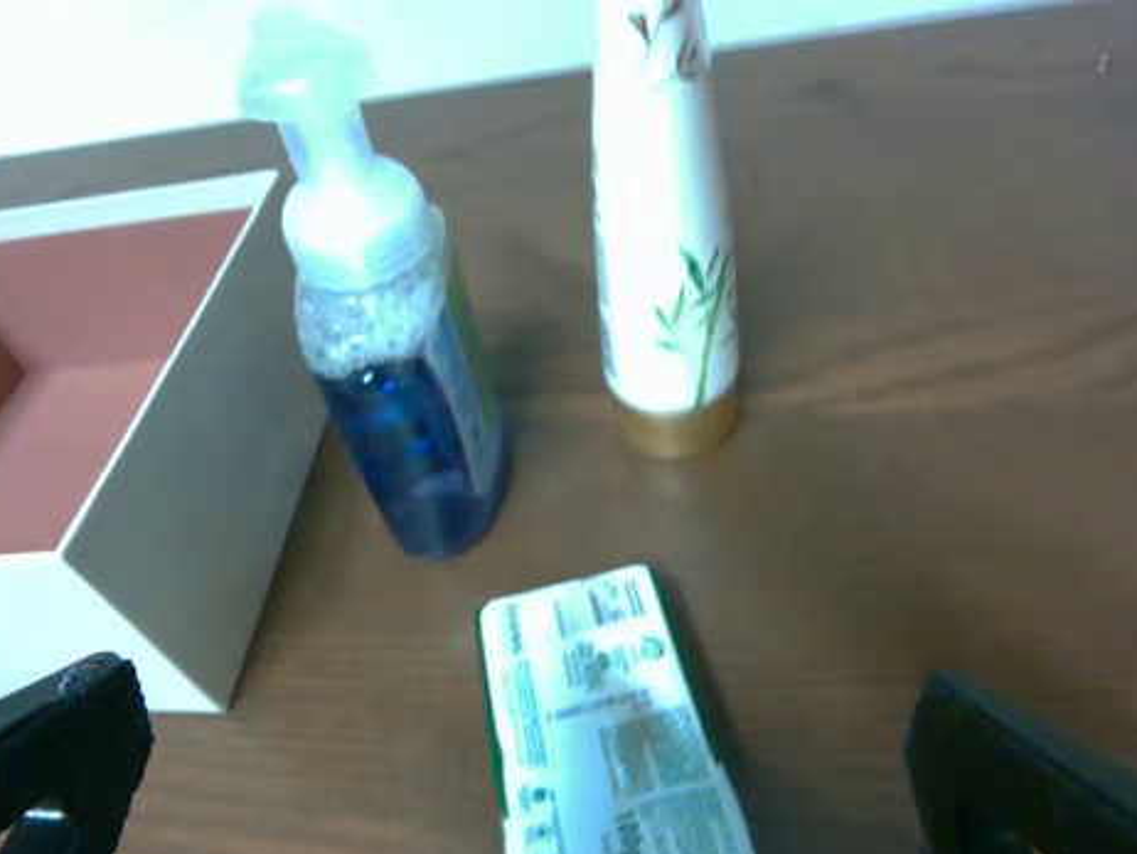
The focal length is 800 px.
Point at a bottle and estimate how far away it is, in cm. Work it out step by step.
Location: (387, 333)
Edges: (295, 303), (453, 255)
Apparent span = √((453 − 295)² + (303 − 255)²) = 165 px
Physical span ≈ 4.8 cm
Depth = focal length × physical span ÷ apparent span = 800 × 4.8 ÷ 165 = 23.3 cm
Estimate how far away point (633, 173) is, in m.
0.227
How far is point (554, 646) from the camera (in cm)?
22.7
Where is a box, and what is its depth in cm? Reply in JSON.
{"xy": [33, 409], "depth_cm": 40.0}
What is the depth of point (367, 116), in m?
0.574
